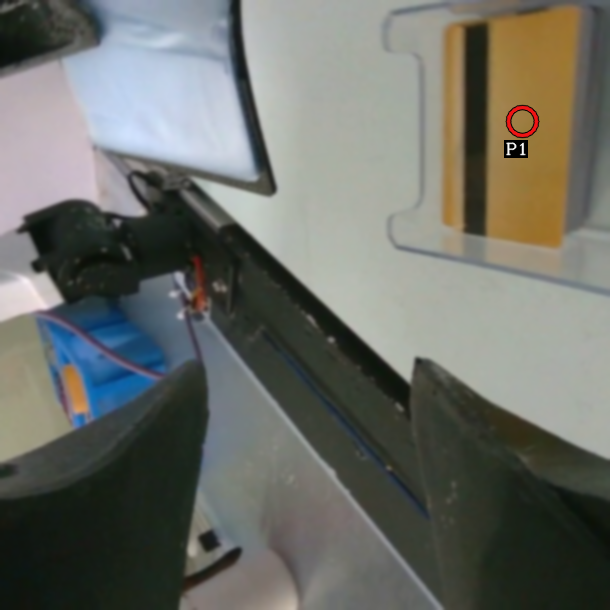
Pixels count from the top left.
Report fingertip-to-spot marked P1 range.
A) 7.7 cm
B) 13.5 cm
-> B)
